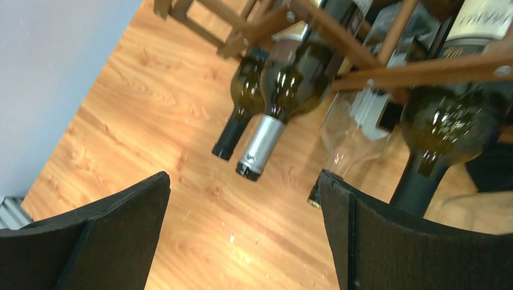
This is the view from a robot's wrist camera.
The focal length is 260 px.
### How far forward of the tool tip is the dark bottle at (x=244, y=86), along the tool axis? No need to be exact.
Close to 22 cm.

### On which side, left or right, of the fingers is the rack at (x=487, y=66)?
Right, as far as I can tell.

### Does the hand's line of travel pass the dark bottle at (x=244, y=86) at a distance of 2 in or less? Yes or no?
No

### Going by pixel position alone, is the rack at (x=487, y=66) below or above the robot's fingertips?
The rack at (x=487, y=66) appears above the robot's fingertips in the shot.

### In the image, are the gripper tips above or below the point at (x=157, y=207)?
In the image, the gripper tips are above the point at (x=157, y=207).

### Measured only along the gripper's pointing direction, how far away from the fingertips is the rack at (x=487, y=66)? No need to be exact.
Around 6 cm forward.

